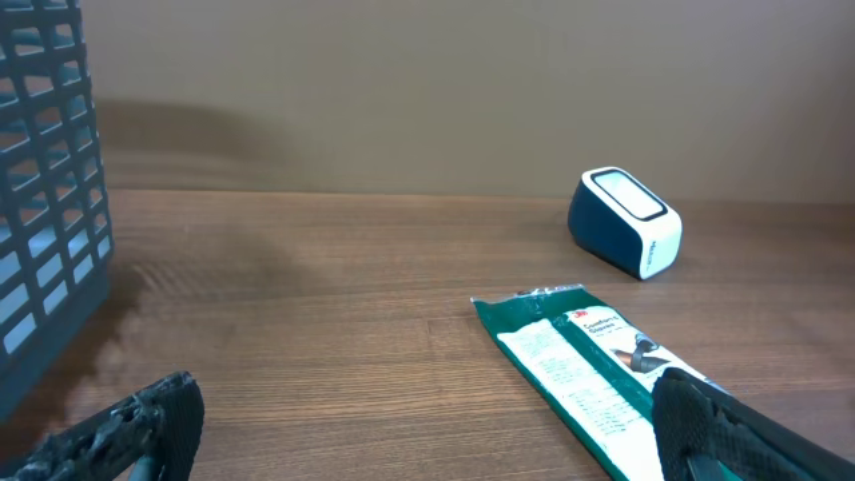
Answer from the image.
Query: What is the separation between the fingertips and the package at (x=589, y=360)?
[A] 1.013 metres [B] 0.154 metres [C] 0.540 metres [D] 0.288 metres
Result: [D]
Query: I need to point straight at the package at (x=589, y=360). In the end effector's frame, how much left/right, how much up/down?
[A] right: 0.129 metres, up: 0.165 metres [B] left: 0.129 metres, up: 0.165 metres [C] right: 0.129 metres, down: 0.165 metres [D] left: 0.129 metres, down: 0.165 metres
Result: [C]
